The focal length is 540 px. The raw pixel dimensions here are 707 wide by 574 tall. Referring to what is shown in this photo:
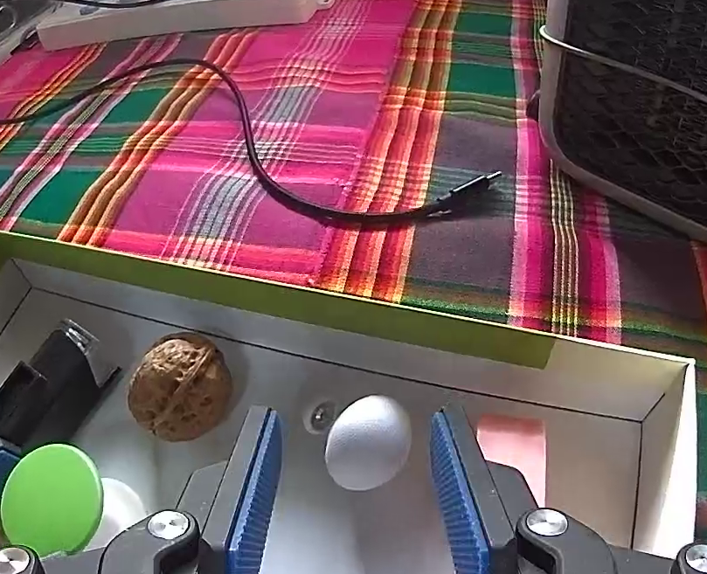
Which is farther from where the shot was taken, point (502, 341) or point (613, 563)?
point (502, 341)

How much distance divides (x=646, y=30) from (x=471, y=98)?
0.121 metres

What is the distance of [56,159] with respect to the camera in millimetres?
263

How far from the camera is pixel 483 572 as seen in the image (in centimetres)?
7.1

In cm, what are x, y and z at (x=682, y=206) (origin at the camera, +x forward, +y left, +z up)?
(16.9, -12.0, 2.9)

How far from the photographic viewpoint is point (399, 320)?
136mm

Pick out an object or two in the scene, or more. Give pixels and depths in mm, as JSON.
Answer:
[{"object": "white egg", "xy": [369, 441], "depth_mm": 126}, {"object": "grey fan heater", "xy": [701, 51], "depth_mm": 132}, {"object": "pink note", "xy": [513, 437], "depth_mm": 123}, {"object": "white power strip", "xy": [190, 4], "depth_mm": 334}]

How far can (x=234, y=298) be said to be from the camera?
0.503 feet

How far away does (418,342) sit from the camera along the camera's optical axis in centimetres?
14.1

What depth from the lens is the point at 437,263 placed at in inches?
7.33

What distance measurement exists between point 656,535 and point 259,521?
92mm

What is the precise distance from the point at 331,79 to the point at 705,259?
20.6 centimetres

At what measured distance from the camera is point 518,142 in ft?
0.744

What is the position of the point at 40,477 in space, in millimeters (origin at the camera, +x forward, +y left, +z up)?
(116, 81, -49)

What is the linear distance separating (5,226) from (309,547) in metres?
0.216

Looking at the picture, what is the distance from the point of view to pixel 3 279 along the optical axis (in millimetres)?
183

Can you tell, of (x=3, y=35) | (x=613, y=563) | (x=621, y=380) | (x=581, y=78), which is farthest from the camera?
(x=3, y=35)

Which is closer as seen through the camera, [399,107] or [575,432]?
[575,432]
